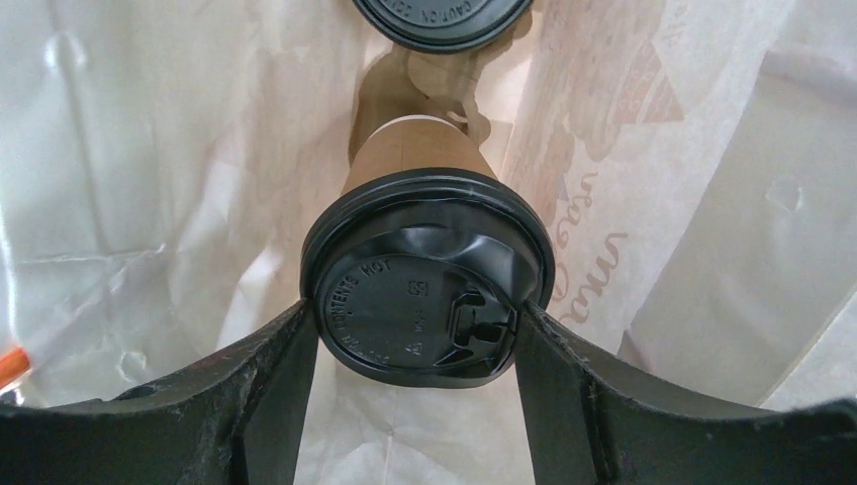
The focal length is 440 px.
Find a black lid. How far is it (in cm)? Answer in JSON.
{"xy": [426, 262], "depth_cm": 12.5}
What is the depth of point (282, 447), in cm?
10.2
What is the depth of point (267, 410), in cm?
9.1
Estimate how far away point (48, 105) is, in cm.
22.2
